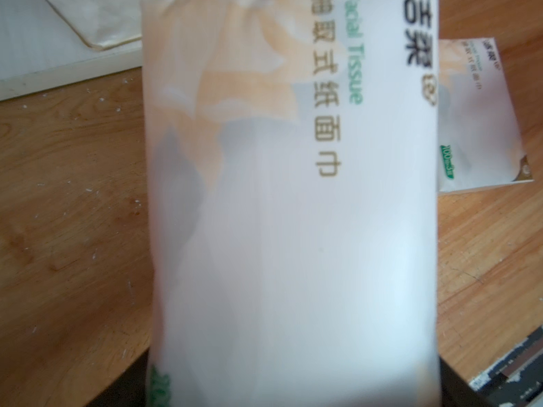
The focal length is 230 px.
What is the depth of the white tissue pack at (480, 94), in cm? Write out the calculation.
Actual size ≈ 12.9 cm
Edge pixels: (478, 38), (485, 188)
Apparent size = √((485 - 478)² + (188 - 38)²) = 150 px
Distance = focal length × actual size / apparent size = 230 × 12.9 / 150 = 19.8 cm
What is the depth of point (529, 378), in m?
0.222
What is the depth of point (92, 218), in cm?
19.9
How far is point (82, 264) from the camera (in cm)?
19.2
